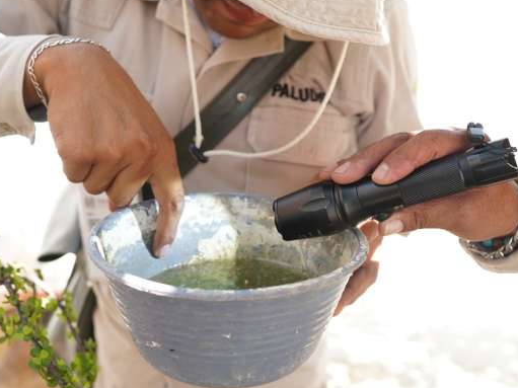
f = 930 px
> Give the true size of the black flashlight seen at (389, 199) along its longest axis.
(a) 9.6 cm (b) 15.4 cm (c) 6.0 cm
(b)
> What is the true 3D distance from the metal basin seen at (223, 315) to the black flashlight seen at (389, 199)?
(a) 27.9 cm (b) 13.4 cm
(b)
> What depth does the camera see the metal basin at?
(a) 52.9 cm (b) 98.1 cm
(a)
